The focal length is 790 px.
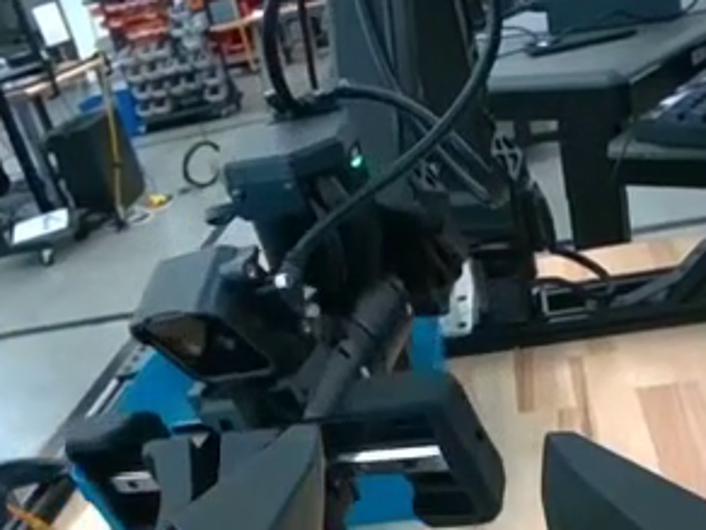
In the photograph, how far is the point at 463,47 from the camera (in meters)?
0.55

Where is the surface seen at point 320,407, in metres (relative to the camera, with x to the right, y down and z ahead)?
(-0.012, 0.053, 0.291)

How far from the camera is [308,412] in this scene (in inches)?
11.51

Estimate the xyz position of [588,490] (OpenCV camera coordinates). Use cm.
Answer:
(2.7, 2.5, 8.6)

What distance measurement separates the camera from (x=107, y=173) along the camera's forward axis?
446.5cm

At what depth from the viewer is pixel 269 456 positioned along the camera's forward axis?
95mm

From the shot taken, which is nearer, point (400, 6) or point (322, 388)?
point (322, 388)

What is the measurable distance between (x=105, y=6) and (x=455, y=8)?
5563mm

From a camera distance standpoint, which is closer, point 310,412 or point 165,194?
point 310,412

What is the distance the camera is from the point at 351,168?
333 mm

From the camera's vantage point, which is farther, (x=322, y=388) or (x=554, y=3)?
(x=554, y=3)

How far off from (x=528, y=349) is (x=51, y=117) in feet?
15.19

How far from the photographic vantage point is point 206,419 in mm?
318

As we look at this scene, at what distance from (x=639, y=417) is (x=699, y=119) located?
394mm

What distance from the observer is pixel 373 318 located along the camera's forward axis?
0.35 m

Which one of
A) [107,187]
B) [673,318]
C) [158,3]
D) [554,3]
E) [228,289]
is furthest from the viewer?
[158,3]

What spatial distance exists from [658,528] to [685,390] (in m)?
0.53

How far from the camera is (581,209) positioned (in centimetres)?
97.5

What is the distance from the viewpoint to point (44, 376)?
2.92m

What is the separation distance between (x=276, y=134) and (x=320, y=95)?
33 millimetres

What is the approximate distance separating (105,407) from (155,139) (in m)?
5.40

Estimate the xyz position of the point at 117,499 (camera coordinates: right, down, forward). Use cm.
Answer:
(-10.8, 10.7, 35.1)

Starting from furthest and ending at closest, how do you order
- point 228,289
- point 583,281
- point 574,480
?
point 583,281 > point 228,289 > point 574,480
